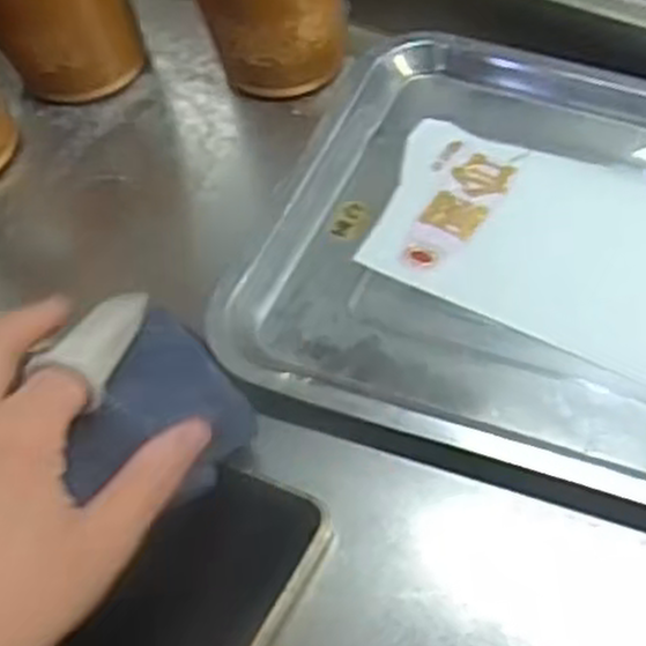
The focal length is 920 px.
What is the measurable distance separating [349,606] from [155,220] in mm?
252

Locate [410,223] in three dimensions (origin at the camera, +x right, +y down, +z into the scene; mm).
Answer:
(50, -53, 507)

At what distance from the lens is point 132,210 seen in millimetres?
547

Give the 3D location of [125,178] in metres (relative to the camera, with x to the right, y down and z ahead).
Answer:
(-0.107, -0.080, 0.564)

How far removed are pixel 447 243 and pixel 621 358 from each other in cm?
11.6

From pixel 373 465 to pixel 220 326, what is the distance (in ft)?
0.346

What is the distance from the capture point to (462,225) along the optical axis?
50.1 cm

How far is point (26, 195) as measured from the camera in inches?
22.24

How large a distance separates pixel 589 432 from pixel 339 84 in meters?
0.274

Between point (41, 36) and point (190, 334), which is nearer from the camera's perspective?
point (190, 334)

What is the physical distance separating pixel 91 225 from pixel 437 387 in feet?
0.727

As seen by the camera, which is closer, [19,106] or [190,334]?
[190,334]

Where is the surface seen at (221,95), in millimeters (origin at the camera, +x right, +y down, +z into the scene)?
(-57, -136, 595)

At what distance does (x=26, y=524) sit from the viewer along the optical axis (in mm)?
335

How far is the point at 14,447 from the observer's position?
34.5 centimetres

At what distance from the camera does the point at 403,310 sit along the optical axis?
47.7cm

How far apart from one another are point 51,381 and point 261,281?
0.144 m

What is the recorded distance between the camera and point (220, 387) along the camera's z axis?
0.428m

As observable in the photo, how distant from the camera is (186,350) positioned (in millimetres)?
443

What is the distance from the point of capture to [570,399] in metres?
0.429
